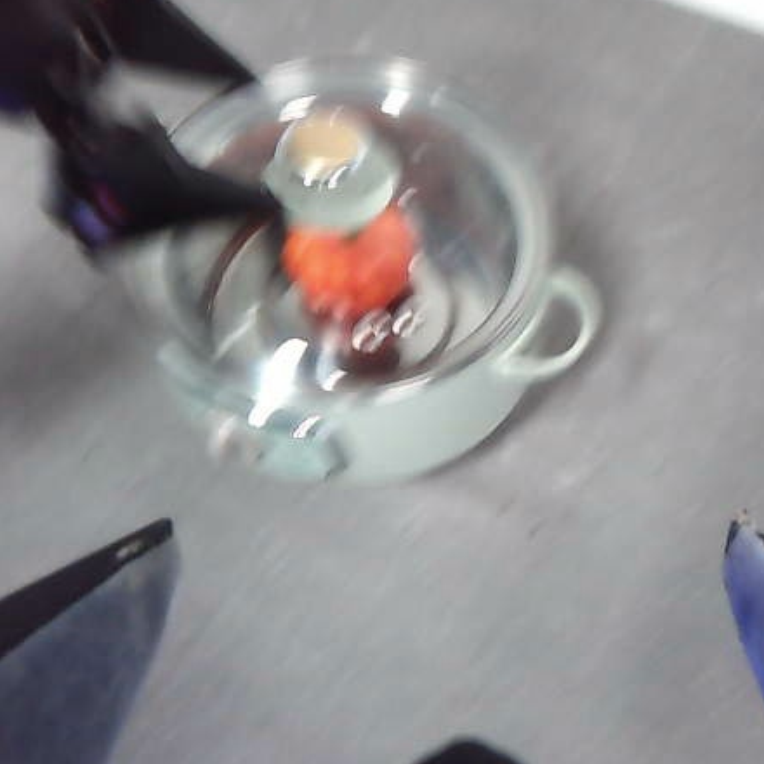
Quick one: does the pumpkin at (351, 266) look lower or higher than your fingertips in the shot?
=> higher
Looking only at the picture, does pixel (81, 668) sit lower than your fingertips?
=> yes
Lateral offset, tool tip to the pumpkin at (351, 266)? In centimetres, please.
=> 6.0 to the left
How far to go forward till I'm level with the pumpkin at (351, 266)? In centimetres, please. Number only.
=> 33.9
